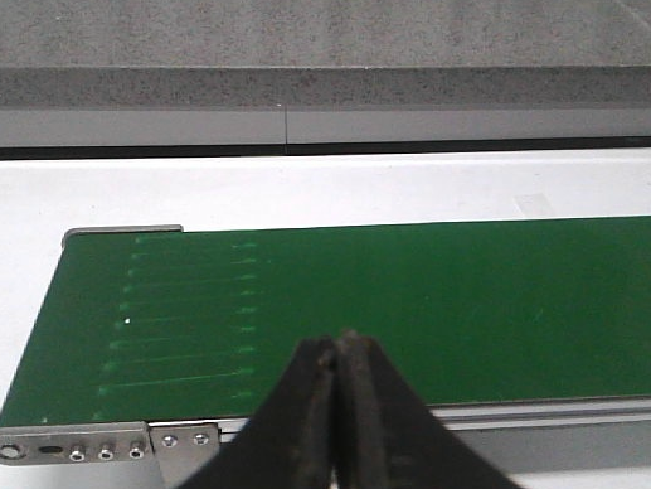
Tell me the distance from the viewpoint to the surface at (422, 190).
58.6 cm
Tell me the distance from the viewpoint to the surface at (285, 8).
66.3 cm
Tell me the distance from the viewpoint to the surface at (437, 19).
64.7 cm
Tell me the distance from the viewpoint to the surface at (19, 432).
31.0 cm
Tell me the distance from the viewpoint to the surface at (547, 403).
33.0 cm
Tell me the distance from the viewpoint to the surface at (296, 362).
10.6 cm
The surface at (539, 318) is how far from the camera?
37.2 cm
